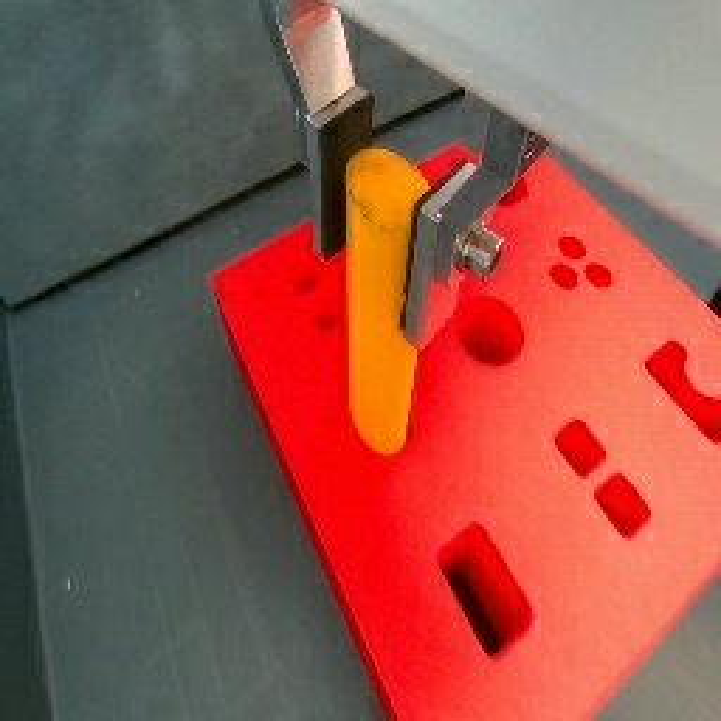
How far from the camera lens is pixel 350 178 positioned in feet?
0.431

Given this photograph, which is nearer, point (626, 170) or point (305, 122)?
point (626, 170)

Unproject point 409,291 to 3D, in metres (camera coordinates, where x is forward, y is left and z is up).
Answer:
(0.127, -0.017, 0.016)

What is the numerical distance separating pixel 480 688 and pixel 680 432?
134 mm

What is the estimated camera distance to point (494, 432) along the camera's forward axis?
0.208 meters

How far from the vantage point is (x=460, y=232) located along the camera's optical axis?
4.16 inches

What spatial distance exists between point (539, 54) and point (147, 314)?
0.298 m

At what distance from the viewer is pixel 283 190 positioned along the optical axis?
0.366 m

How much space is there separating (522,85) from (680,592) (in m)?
0.181

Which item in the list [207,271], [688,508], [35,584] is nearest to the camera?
[688,508]

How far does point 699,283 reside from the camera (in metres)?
0.309

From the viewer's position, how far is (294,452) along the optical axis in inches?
8.10

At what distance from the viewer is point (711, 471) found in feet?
0.650

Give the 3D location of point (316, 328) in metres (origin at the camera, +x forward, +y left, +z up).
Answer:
(0.241, 0.019, 0.015)

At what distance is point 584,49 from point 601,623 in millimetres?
168

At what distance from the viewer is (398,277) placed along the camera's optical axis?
135mm

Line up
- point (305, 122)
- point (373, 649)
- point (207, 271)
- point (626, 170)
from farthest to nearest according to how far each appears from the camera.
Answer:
point (207, 271), point (373, 649), point (305, 122), point (626, 170)

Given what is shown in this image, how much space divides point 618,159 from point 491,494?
14.8 cm

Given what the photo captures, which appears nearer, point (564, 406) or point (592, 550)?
point (592, 550)

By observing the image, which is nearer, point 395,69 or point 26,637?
point 26,637

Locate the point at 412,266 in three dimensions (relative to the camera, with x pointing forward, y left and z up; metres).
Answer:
(0.121, -0.017, 0.020)

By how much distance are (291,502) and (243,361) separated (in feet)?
0.213

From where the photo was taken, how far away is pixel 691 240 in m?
0.327
